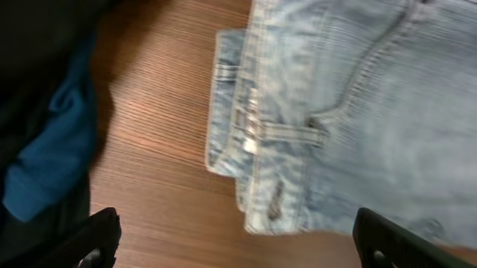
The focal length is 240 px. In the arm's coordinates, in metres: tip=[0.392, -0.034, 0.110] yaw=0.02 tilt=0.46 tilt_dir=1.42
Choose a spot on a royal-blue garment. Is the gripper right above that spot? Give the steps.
Royal-blue garment: pixel (45, 171)
Spot straight below the gripper: (226, 171)
Gap right in the picture ~ -0.134 m
Gap up in the picture ~ 0.005 m
Picture right, in the arm's axes = (cos(yaw), sin(yaw)) = (cos(0.02), sin(0.02)) = (1.000, 0.020)
Picture up, in the arm's axes = (-sin(yaw), cos(yaw)) = (-0.020, 1.000)
Move = gap right * picture right + gap up * picture up = -0.134 * (1.000, 0.020) + 0.005 * (-0.020, 1.000) = (-0.134, 0.002) m
Goal = tip + move = (0.392, -0.034) + (-0.134, 0.002) = (0.258, -0.032) m
Distance to move = sqrt((-0.134)**2 + 0.002**2) = 0.134 m
Lined up (within 0.02 m)? 0.134 >= 0.02, so no
